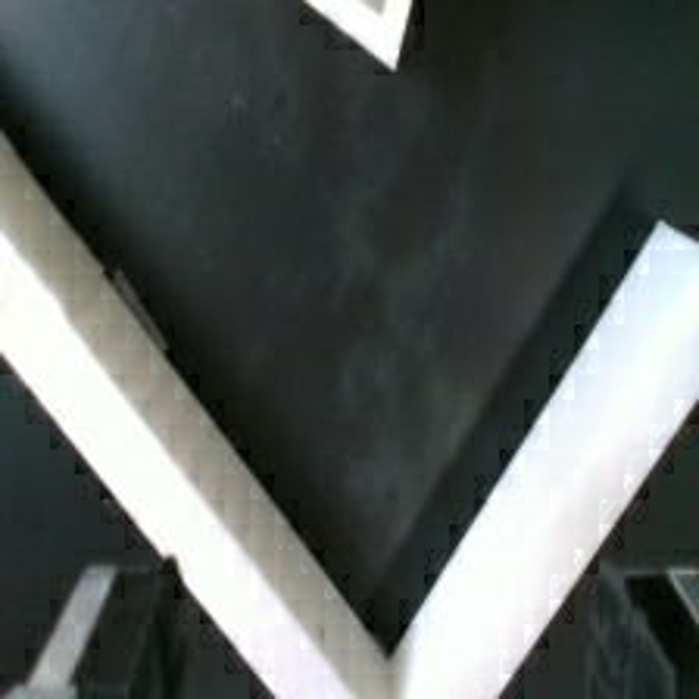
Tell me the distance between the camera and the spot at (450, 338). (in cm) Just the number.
19.4
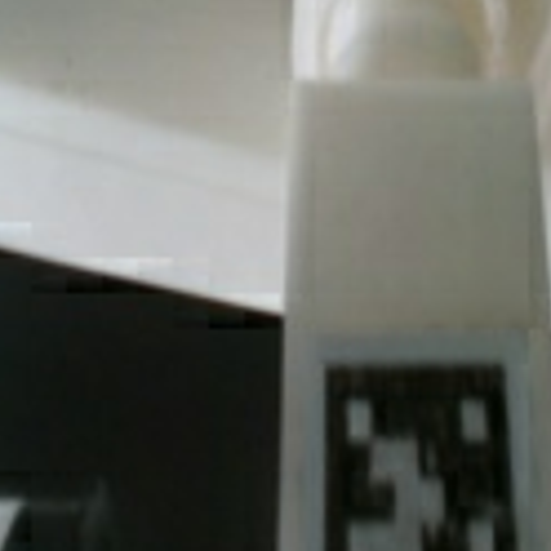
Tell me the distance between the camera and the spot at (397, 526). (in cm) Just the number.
7.4
